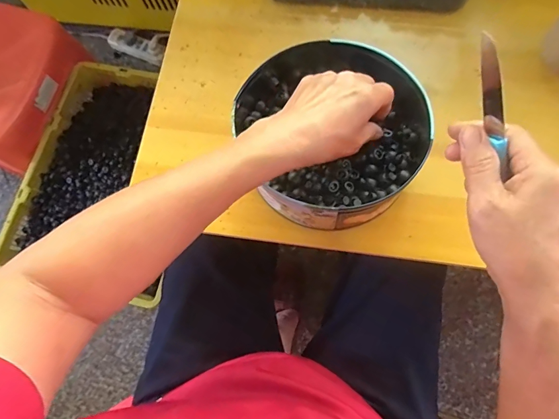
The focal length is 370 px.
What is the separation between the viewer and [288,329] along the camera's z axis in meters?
0.813

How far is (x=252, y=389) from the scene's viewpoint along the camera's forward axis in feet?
1.131

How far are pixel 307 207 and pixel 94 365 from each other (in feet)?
2.690

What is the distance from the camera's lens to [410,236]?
0.395 meters

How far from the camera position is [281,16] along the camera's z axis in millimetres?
480

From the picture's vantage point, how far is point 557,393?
0.754 ft

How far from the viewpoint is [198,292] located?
0.494m

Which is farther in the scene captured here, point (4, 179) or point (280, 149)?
point (4, 179)

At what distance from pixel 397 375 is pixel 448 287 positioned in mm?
518

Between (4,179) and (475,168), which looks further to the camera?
(4,179)

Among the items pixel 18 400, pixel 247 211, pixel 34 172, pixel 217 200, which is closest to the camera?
pixel 18 400

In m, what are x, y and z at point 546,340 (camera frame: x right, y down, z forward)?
(0.172, 0.084, 0.227)

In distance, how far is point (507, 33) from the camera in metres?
0.444

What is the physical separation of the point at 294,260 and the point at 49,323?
67.8 cm

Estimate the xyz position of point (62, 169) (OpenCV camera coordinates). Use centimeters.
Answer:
(-45.3, -8.4, 80.5)

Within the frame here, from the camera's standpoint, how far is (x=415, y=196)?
1.321 feet

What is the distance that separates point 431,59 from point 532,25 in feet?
0.446

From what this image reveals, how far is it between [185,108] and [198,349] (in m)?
0.305

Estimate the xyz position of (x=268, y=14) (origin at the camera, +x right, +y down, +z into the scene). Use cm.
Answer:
(-1.3, -25.5, 48.1)

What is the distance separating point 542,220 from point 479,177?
1.87 inches

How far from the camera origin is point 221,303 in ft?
1.614

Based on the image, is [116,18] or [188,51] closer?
[188,51]

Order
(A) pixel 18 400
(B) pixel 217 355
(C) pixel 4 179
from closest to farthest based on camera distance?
(A) pixel 18 400
(B) pixel 217 355
(C) pixel 4 179
